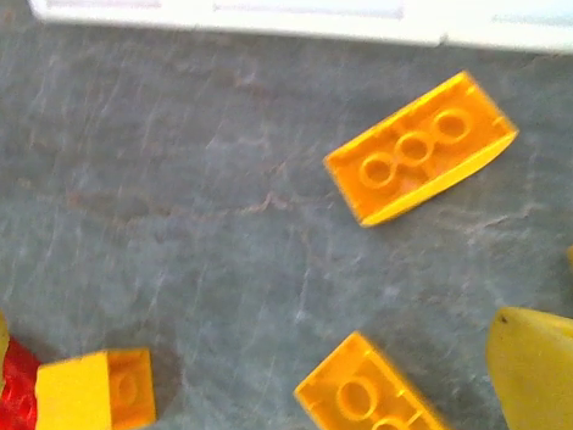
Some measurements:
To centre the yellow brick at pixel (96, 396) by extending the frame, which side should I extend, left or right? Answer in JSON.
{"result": "left"}
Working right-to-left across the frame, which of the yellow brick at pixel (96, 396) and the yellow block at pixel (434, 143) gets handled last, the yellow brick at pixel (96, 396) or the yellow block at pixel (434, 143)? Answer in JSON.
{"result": "the yellow brick"}
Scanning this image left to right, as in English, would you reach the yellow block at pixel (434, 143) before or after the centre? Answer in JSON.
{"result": "after"}
